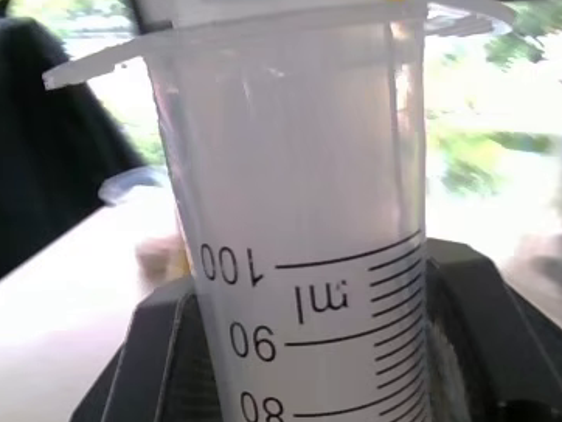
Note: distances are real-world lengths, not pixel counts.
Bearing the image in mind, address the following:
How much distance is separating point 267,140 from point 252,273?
0.053 feet

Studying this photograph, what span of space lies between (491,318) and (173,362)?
1.44 inches

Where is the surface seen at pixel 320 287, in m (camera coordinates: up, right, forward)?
(-0.009, 0.005, 0.073)

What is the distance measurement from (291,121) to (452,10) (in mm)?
27

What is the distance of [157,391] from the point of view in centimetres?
6.5

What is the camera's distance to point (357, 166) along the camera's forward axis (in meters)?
0.072

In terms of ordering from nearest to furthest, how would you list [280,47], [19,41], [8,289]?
[280,47]
[8,289]
[19,41]

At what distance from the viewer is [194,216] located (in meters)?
0.077

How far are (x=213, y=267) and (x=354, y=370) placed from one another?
0.022 m

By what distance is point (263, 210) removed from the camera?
0.236 ft

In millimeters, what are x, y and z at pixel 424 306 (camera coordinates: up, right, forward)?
(-13, 19, 82)

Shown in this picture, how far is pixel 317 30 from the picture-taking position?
0.225 feet

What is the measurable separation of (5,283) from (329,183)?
0.651 meters

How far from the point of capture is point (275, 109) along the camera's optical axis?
7.0 centimetres

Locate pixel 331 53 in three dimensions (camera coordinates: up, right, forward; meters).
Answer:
(0.017, 0.006, 0.069)

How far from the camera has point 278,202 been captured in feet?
0.234

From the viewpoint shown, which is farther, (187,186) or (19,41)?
(19,41)

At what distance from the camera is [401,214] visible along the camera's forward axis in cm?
7.5

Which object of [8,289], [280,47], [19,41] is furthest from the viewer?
[19,41]

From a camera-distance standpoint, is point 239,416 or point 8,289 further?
point 8,289

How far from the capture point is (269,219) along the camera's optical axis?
0.072m
